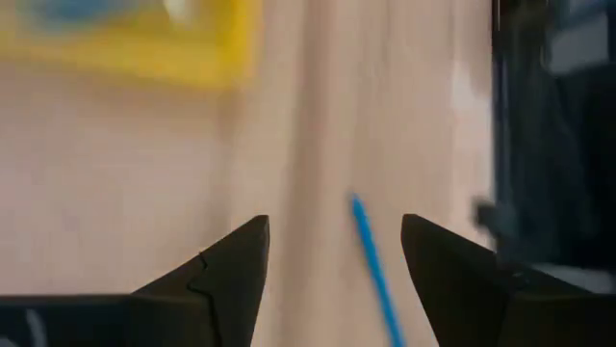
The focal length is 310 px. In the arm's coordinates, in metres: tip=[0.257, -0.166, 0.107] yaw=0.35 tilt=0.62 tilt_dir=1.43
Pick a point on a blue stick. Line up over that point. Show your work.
Blue stick: at (377, 278)
Where the gripper would land: (271, 232)
Offset right in the picture ≈ 0.083 m
Offset up in the picture ≈ -0.035 m
Picture right, in the arm's axes = (cos(yaw), sin(yaw)) = (cos(0.35), sin(0.35)) = (0.939, 0.343)
Picture up, in the arm's axes = (-sin(yaw), cos(yaw)) = (-0.343, 0.939)
Move = offset right × picture right + offset up × picture up = 0.083 × (0.939, 0.343) + (-0.035) × (-0.343, 0.939) = (0.090, -0.004) m
Target = tip + move = (0.257, -0.166) + (0.090, -0.004) = (0.347, -0.170) m
Distance to move = √(0.090² + (-0.004)²) = 0.090 m
Lined up to begin with (within 0.02 m)? 0.090 ≥ 0.02, so no
